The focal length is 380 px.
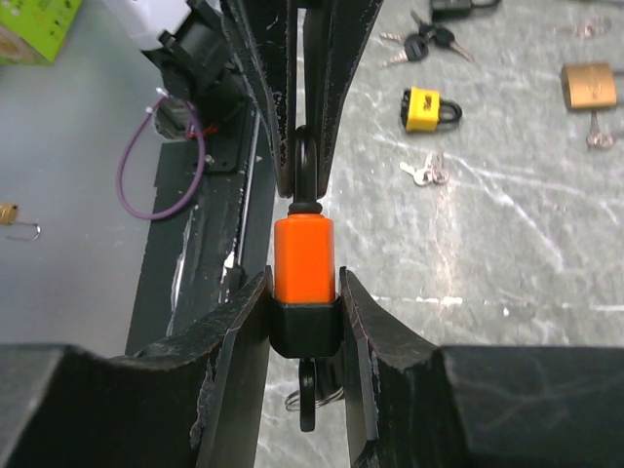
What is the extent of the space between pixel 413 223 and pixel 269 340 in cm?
33.2

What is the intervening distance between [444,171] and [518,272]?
13.5 centimetres

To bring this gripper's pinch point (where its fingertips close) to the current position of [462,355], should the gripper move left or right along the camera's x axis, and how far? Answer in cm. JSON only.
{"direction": "right", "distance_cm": 1.8}

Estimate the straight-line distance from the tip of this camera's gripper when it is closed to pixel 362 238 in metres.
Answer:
0.287

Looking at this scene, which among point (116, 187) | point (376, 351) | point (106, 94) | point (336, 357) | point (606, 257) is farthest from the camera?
point (106, 94)

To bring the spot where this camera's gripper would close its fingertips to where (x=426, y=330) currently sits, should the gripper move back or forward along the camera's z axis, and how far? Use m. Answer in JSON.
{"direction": "forward", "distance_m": 0.238}

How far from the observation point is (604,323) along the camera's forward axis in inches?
14.14

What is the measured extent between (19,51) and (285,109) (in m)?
0.700

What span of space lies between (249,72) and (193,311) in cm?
36.8

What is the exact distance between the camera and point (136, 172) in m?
0.516

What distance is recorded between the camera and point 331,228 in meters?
0.120

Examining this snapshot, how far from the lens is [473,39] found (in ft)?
1.599

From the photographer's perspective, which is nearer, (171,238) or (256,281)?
(256,281)

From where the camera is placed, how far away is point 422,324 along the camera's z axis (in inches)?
15.34

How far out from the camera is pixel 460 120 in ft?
1.490

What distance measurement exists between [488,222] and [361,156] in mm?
164

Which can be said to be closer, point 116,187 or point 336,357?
point 336,357

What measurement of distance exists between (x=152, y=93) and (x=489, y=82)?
46.2cm

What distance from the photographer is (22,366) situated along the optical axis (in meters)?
0.033

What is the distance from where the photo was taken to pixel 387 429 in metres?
0.052

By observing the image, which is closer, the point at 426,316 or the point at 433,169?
the point at 426,316

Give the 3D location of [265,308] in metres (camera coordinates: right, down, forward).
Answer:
(-0.016, 0.024, 0.118)

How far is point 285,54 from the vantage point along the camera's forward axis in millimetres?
114

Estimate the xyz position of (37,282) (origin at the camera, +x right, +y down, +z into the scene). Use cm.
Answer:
(-36.4, 6.5, 49.0)

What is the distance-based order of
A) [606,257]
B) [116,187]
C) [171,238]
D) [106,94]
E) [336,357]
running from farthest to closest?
1. [106,94]
2. [116,187]
3. [171,238]
4. [606,257]
5. [336,357]

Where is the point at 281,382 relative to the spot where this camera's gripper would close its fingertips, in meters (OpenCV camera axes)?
(-0.034, 0.138, 0.248)

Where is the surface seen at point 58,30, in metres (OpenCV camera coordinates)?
(-0.422, -0.326, 0.615)
